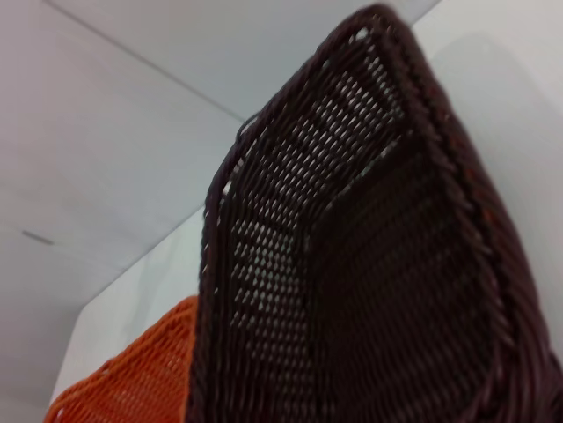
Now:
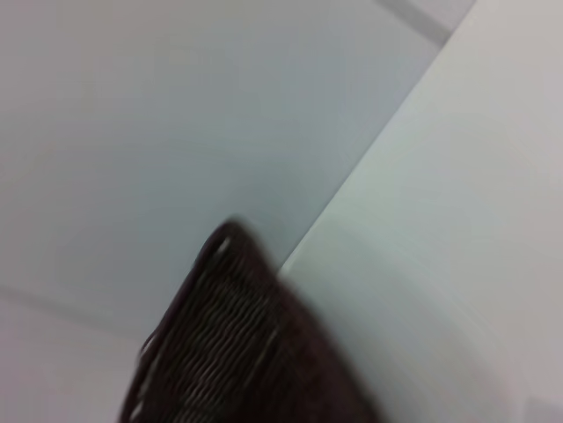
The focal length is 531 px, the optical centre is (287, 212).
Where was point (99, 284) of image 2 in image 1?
[179, 42]
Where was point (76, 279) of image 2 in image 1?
[156, 31]
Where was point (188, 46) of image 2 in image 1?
out of view
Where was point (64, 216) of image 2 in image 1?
out of view
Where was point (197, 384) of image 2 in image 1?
[284, 157]
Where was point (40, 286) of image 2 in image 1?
[119, 31]
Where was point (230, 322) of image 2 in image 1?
[333, 101]
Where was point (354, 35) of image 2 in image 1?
out of view
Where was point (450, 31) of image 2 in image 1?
out of view
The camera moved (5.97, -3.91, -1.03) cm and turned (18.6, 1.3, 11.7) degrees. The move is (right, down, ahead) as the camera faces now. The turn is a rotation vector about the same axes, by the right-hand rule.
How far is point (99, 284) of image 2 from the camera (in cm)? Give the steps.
In image 1: (179, 42)
Lens distortion: small
Corrected for the turn = (179, 42) rotated by (-18.6, -1.3, -11.7) degrees = (157, 244)
Disparity in x = 157 - 99 = 58 px
Pixels from centre = 157 - 287 = -130 px
Depth = (focal length · move right - pixels from centre · move ahead) / disparity = (531 · 5.97 - (-130) · (-1.03)) / 58 = (3170.07 - 133.9) / 58 = 3036.17 / 58 = 52.3 cm
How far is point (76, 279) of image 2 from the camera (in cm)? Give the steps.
In image 1: (156, 31)
Lens distortion: small
Corrected for the turn = (156, 31) rotated by (-18.6, -1.3, -11.7) degrees = (134, 238)
Disparity in x = 134 - 76 = 58 px
Pixels from centre = 134 - 287 = -153 px
Depth = (focal length · move right - pixels from centre · move ahead) / disparity = (531 · 5.97 - (-153) · (-1.03)) / 58 = (3170.07 - 157.59) / 58 = 3012.48 / 58 = 51.9 cm
